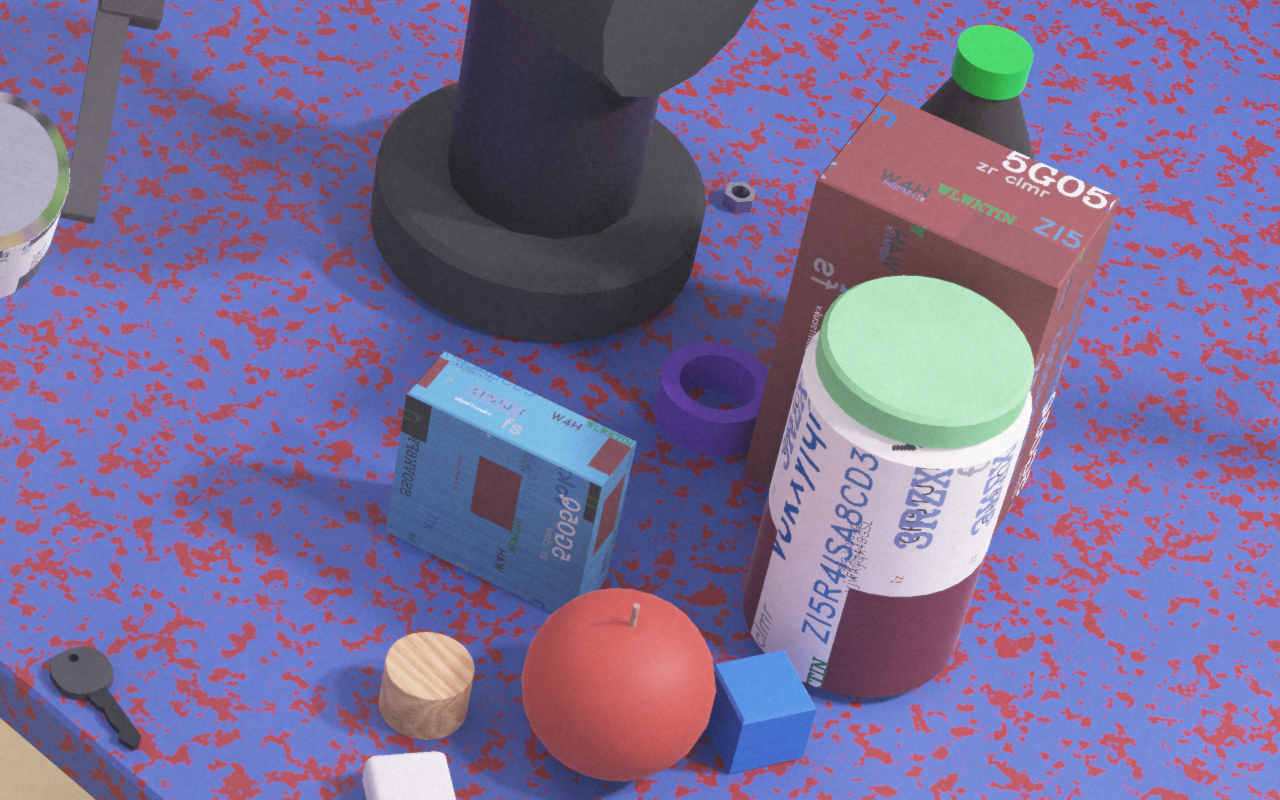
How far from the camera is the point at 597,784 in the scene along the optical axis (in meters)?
1.296

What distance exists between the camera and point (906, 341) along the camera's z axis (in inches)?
50.00

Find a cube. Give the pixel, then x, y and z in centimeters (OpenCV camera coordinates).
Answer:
(759, 712), at (4.4, 11.5, 129.3)

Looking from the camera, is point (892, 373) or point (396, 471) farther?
point (396, 471)

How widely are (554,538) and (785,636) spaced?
95mm

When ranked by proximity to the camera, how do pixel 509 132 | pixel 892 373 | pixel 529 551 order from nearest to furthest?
1. pixel 892 373
2. pixel 529 551
3. pixel 509 132

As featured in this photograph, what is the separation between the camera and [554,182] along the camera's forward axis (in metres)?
1.436

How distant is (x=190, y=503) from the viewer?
1365mm

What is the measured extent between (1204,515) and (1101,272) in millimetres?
148

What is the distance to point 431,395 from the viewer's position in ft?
4.325

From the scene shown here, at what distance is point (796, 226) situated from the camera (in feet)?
5.056

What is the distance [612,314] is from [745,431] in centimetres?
7.9

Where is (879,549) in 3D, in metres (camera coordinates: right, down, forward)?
(0.087, 0.055, 1.283)

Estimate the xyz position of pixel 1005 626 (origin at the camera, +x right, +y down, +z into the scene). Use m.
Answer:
(0.144, 0.089, 1.386)

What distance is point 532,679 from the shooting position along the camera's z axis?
127.2 centimetres

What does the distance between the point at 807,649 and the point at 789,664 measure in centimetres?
1.9

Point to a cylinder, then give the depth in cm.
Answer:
(426,685), 128.6 cm

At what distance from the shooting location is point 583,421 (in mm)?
1321

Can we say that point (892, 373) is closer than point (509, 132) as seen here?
Yes
